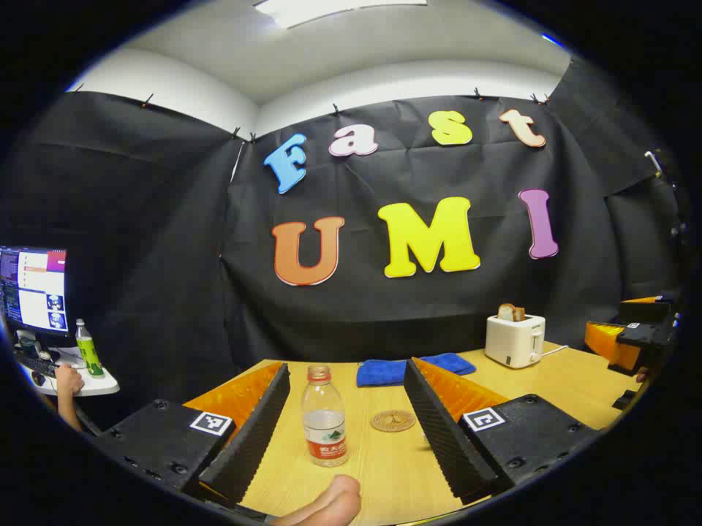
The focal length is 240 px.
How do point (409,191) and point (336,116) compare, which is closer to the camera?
The closer one is point (409,191).
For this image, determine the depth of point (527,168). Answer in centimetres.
Close to 62.2 cm.
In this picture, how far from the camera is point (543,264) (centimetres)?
Looks like 61.9 cm.
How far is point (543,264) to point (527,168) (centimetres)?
That's roughly 41.5 cm.
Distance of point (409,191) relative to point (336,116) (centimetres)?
Close to 64.6 cm.
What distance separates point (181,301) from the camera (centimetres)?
Roughly 65.4 cm from the viewpoint.
